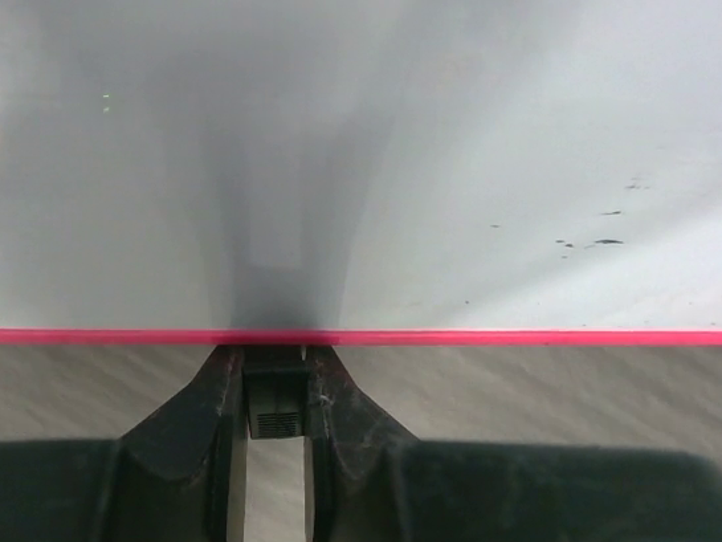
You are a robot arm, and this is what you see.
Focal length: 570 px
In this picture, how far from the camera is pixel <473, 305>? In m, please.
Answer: 0.132 meters
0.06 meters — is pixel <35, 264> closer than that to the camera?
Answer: No
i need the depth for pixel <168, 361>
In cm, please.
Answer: 14.7 centimeters
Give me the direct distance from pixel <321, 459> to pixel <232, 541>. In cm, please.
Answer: 2.1 centimeters
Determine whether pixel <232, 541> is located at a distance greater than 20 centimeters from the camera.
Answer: No
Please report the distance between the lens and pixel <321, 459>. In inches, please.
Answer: 3.1 inches
